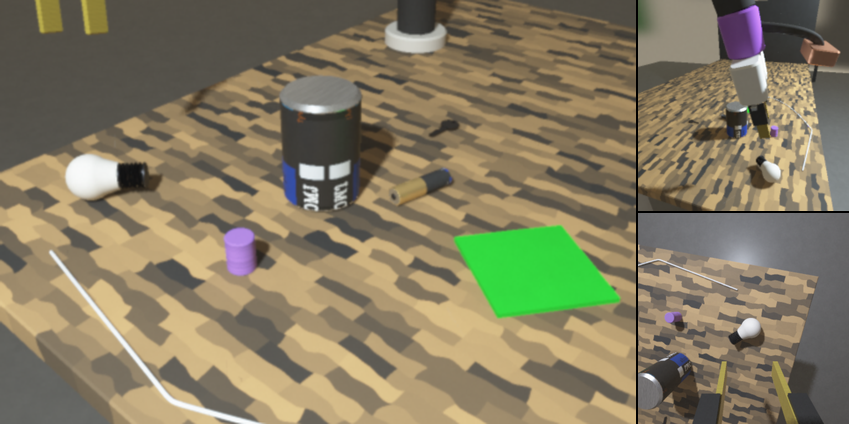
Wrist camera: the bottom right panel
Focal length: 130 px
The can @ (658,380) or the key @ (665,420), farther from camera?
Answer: I'd go with the key.
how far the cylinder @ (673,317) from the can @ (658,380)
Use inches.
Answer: approx 5.2 in
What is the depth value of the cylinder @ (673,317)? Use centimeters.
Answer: Somewhere near 28.9 cm.
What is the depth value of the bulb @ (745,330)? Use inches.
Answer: Somewhere near 10.4 in.
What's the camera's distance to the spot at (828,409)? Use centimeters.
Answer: The depth is 111.0 cm.
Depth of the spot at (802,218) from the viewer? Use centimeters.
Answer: Approximately 97.2 cm.
